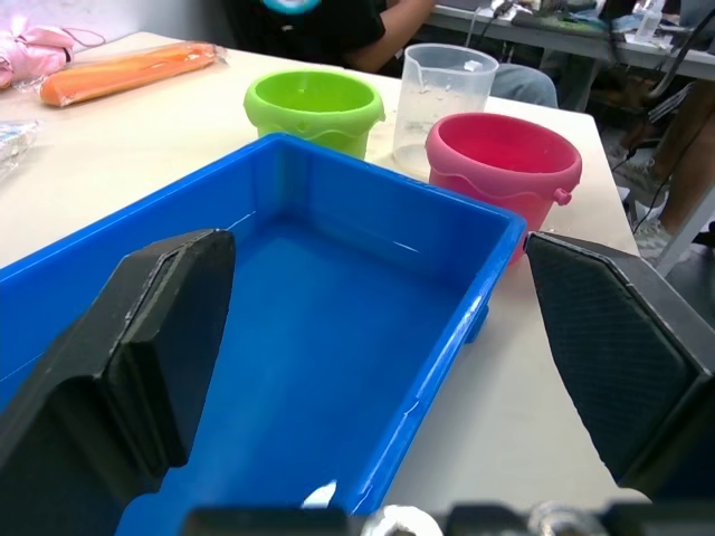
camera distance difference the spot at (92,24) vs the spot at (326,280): 15.4 inches.
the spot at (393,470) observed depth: 5.5 inches.
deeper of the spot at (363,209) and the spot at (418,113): The spot at (418,113).
